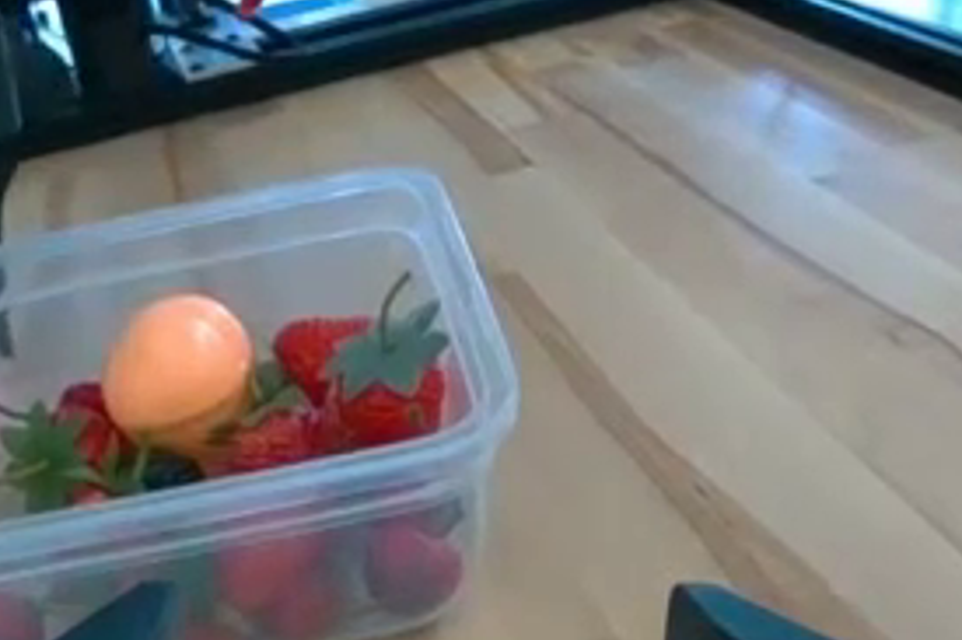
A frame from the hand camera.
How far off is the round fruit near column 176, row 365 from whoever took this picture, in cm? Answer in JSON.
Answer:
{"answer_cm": 29.8}
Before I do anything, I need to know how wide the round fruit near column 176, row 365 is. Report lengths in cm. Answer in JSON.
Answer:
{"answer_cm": 4.1}
